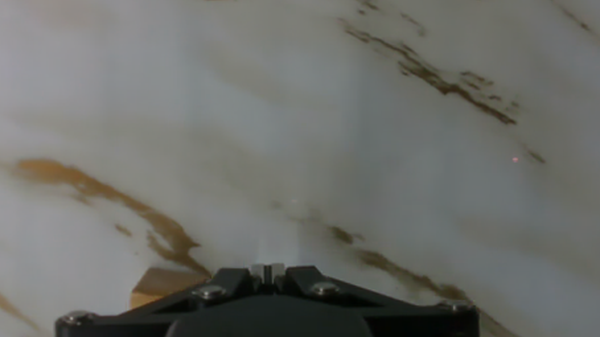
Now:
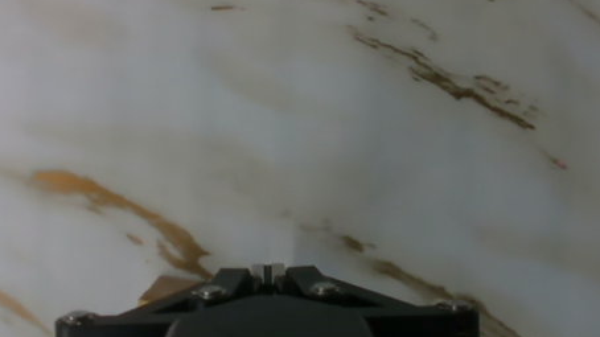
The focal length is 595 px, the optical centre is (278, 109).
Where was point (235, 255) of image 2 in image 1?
[228, 247]
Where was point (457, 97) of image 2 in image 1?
[444, 92]
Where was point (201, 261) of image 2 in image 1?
[191, 252]
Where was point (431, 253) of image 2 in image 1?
[415, 241]
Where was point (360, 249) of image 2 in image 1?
[349, 240]
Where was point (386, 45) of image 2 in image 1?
[377, 39]
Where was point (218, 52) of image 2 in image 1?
[210, 42]
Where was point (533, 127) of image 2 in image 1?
[514, 122]
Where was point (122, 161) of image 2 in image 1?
[110, 151]
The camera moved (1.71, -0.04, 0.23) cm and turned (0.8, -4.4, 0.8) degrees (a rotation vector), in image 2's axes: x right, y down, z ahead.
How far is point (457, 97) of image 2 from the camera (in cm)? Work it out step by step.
Match in image 1: (444, 92)
Lens distortion: small
Without the rotation = (444, 92) rotated by (-0.8, 4.4, -0.8) degrees = (494, 97)
Shift in x = 494 - 457 = 37 px
Pixels from centre = 494 - 278 = 216 px
Depth = (focal length × move right - pixels from centre × move ahead) / shift = (595 × 1.71 - 216 × 0.23) / 37 = (1017.45 - 49.68) / 37 = 967.77 / 37 = 26.2 cm
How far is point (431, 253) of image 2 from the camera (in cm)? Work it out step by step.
Match in image 1: (415, 241)
Lens distortion: small
Without the rotation = (415, 241) rotated by (-0.8, 4.4, -0.8) degrees = (467, 250)
Shift in x = 467 - 431 = 36 px
Pixels from centre = 467 - 278 = 189 px
Depth = (focal length × move right - pixels from centre × move ahead) / shift = (595 × 1.71 - 189 × 0.23) / 36 = (1017.45 - 43.47) / 36 = 973.98 / 36 = 27.1 cm
